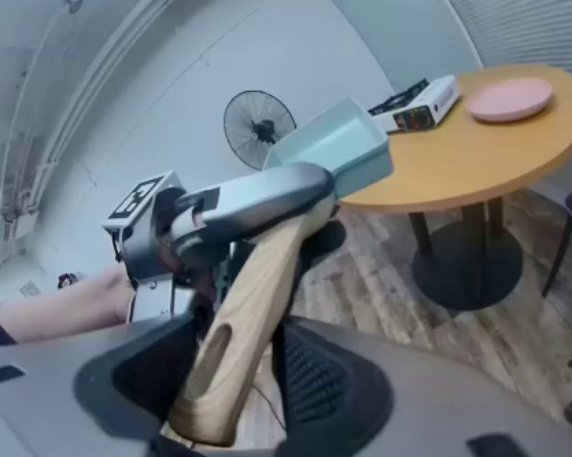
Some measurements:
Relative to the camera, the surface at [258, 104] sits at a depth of 1917 mm.
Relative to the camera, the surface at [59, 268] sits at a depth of 3085 mm.
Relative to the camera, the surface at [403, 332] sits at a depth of 961 mm.
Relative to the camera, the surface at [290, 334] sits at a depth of 96 mm.
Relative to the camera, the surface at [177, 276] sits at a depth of 117 mm.
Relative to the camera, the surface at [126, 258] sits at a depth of 107 mm.
